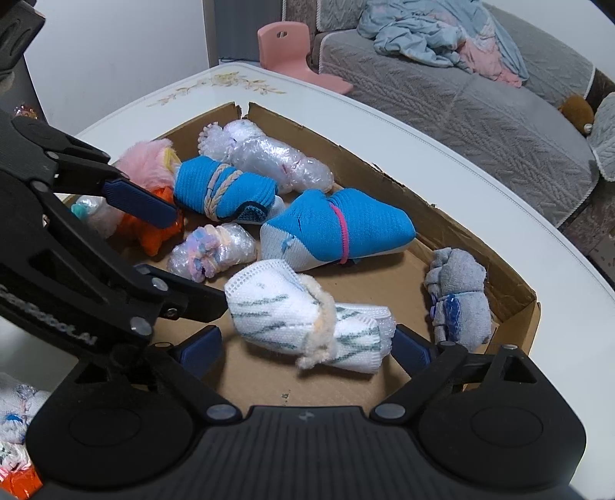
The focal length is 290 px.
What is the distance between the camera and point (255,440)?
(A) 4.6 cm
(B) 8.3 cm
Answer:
(A)
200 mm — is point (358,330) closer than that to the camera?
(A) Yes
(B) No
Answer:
(A)
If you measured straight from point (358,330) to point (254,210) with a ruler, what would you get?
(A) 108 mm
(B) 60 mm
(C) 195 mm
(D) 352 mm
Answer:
(A)
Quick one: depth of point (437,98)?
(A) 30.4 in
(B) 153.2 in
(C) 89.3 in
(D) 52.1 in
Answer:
(A)
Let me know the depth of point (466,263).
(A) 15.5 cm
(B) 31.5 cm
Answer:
(A)
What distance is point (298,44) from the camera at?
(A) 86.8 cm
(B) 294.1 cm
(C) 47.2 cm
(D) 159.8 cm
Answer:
(A)
